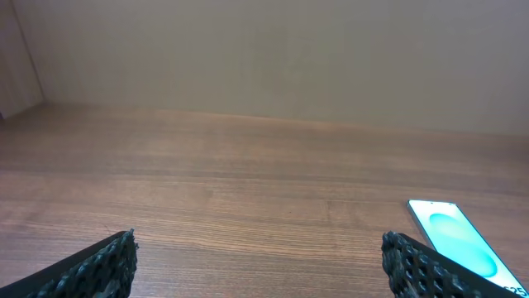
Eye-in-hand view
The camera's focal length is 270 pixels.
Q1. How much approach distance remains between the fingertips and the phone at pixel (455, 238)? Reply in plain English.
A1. Looks like 17.3 cm.

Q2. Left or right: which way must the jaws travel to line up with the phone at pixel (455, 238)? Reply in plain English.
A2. The phone at pixel (455, 238)? right.

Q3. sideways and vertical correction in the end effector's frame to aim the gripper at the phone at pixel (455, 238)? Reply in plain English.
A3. The gripper should go 23.3 cm to the right and 16.8 cm down.

